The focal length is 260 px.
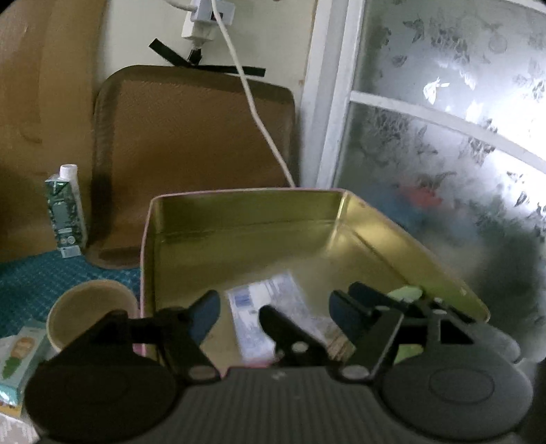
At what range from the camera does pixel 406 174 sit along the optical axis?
0.410 m

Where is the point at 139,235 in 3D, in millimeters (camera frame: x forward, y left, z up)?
(368, 211, -19)

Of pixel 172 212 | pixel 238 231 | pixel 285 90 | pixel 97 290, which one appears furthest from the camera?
pixel 285 90

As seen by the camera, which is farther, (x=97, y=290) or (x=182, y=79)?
(x=182, y=79)

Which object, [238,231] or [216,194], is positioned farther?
[238,231]

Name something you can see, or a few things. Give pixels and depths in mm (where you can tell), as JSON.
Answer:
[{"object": "paper cup", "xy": [88, 312], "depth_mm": 155}, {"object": "white-and-blue tissue pack", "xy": [249, 320]}, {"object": "brown tray", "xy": [192, 152], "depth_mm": 387}, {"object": "blue patterned mat", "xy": [35, 284]}, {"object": "green carton", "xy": [65, 211], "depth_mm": 270}, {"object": "white cable", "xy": [262, 128]}]

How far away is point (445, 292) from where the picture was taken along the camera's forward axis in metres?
0.232

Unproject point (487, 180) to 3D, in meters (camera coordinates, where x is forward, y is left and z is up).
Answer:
(0.288, -0.325, 0.067)

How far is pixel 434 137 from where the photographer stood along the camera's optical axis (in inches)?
13.71

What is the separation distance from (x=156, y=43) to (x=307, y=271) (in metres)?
0.409

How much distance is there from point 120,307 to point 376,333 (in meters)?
0.183

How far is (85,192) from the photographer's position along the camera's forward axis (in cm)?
32.9

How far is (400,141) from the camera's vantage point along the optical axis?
40.4 centimetres

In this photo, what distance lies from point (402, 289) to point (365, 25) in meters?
0.492

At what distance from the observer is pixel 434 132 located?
345 mm

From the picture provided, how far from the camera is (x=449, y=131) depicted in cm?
32.4

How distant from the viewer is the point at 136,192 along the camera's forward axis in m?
0.369

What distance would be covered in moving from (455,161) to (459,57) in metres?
0.177
